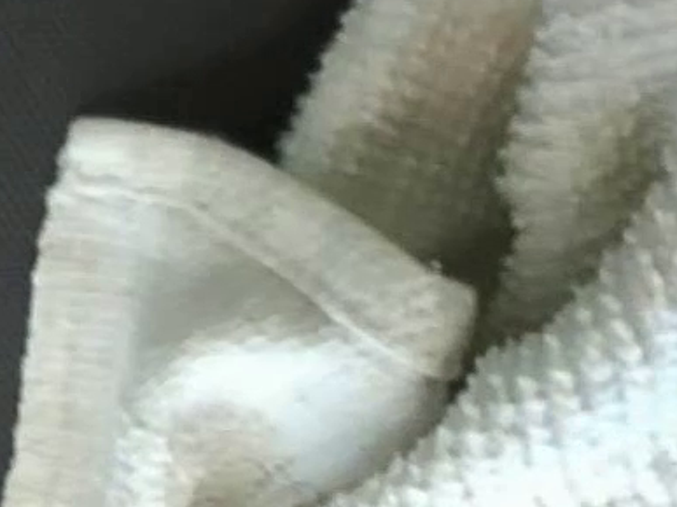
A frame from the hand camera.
Comparing point (9, 457) with point (310, 390), the object at greater depth is point (9, 457).
Point (28, 322) appears at a camera distance of 8.0 in.
The camera is separated from point (90, 189) by 7.9 in.
Relative to the camera, point (203, 280) sits at a depth of 7.6 in.
From the look of it, point (259, 229) is 7.5 in from the camera.
The scene depth at point (60, 397) is 7.9 in.
